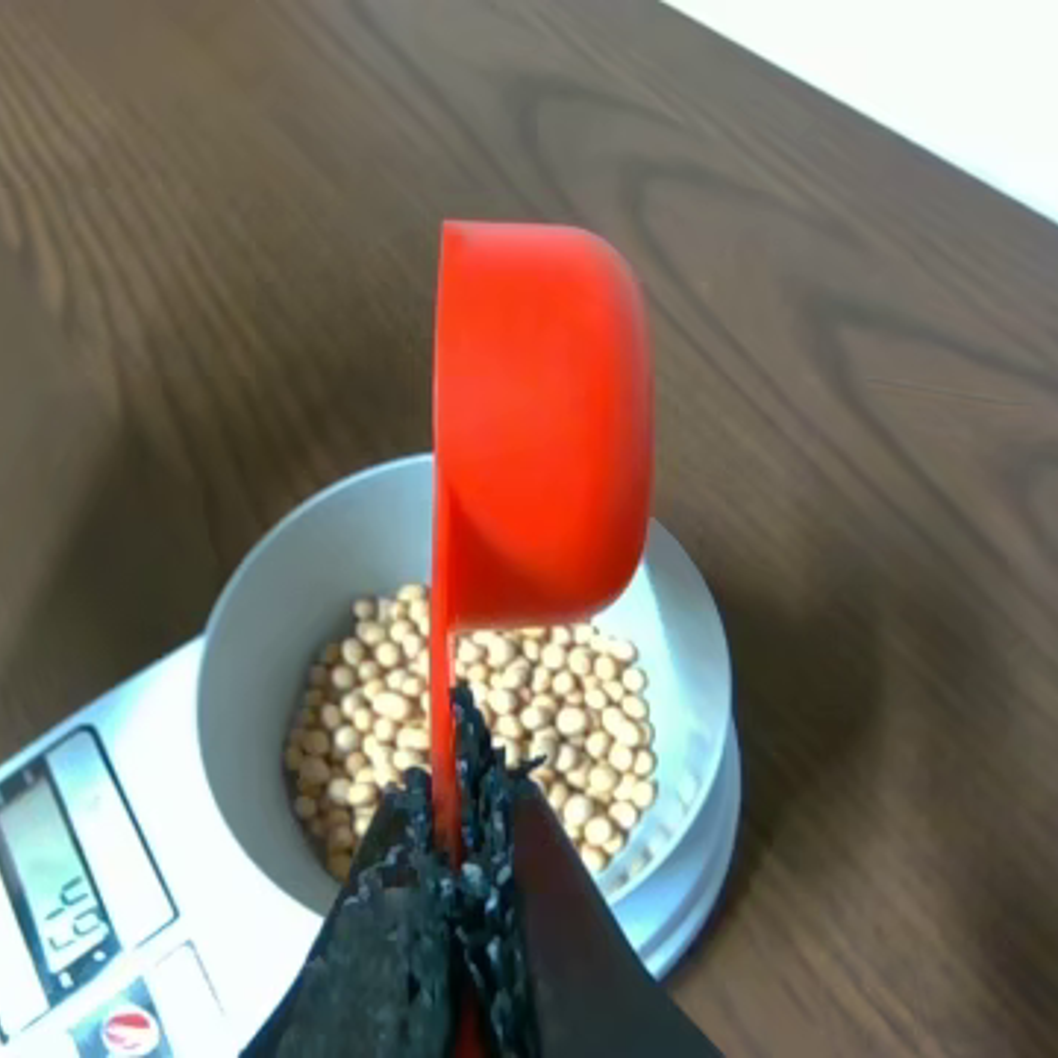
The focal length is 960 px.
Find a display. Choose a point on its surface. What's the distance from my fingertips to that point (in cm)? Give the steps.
Where the fingertips would meet: at (432, 874), depth ≈ 9.5 cm
Display: at (42, 850), depth ≈ 26.9 cm
Forward = object depth - fingertip depth = 26.9 - 9.5 = 17.4 cm
Right of the fingertips ≈ -11.1 cm
Down from the fingertips ≈ 5.8 cm
Straight-line distance = √(forward² + right² + down²) = √(17.4² + (-11.1)² + 5.8²) = 21.4 cm
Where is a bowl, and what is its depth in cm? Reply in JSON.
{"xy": [348, 548], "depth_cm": 25.0}
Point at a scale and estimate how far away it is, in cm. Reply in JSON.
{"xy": [127, 936], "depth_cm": 25.2}
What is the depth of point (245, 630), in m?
0.233
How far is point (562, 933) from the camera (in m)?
0.064
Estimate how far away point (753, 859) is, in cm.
26.0
